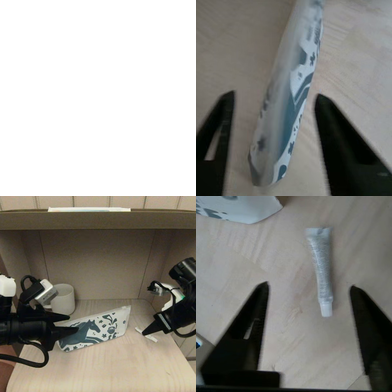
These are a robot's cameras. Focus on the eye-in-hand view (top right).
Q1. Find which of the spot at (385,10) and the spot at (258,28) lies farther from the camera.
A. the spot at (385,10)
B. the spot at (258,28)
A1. A.

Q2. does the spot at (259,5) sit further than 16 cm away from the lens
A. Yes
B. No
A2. A.

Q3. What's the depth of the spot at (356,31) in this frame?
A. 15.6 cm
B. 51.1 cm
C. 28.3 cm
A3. C.

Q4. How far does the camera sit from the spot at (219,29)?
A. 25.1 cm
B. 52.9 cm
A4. A.

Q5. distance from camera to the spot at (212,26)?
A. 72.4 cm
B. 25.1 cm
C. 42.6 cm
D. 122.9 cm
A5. B.

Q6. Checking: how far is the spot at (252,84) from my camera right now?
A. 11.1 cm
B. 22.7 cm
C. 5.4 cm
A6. B.

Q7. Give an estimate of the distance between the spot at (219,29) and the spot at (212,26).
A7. 1.1 cm

